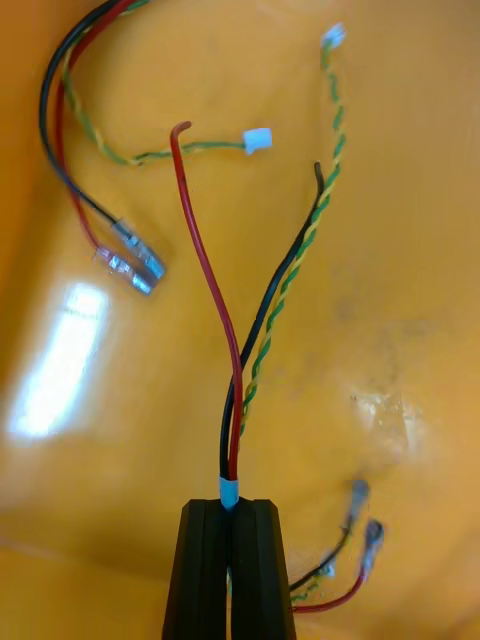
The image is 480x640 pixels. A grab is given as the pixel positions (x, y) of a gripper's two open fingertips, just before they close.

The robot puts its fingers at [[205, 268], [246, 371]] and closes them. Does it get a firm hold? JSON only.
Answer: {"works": true}

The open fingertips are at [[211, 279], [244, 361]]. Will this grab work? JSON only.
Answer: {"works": true}

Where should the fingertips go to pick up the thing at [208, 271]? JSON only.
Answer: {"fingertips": [[183, 320], [267, 296]]}

